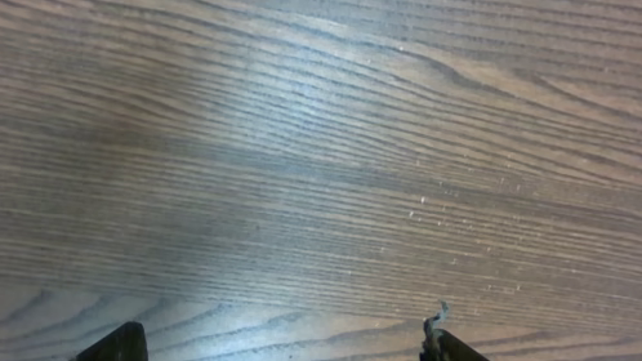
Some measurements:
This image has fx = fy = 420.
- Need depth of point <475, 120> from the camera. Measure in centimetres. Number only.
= 25.4
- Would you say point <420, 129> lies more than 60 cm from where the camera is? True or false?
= false
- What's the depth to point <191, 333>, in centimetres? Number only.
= 23.3
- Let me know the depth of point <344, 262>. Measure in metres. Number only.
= 0.250
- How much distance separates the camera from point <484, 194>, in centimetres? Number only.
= 26.5
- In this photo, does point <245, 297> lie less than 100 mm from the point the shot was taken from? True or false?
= false
